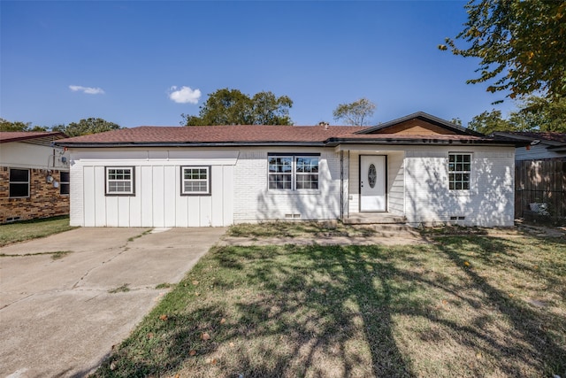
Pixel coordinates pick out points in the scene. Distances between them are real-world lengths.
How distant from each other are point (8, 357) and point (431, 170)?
35.0 feet

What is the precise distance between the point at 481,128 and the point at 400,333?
39.2 metres

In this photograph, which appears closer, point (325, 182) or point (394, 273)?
point (394, 273)

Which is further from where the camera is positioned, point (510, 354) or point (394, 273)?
point (394, 273)

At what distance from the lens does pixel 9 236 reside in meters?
7.84

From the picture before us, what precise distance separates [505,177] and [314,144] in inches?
277

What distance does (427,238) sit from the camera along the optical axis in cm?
748

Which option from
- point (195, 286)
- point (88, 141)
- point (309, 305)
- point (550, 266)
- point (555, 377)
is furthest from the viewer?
point (88, 141)

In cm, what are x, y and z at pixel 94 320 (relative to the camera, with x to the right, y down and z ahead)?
(-230, 160, 313)

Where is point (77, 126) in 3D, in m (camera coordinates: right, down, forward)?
(-35.17, -10.74, 44.06)

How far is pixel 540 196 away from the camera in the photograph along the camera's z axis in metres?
10.4

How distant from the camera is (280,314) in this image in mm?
3230

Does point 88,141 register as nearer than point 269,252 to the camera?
No

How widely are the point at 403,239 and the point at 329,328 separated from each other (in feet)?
17.9

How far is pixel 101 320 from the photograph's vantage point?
3.13m

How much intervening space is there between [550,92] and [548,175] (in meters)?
4.31

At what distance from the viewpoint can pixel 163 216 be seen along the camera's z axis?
9.72m

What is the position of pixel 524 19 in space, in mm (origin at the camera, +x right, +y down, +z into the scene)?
(6543, -4593, 6969)

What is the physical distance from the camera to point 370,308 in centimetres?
337

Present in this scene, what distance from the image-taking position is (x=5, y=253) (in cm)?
623

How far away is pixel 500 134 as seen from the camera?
466 inches

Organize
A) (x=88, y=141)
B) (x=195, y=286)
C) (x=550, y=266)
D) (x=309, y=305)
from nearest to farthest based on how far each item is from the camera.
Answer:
(x=309, y=305), (x=195, y=286), (x=550, y=266), (x=88, y=141)

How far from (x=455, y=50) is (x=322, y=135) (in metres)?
5.92
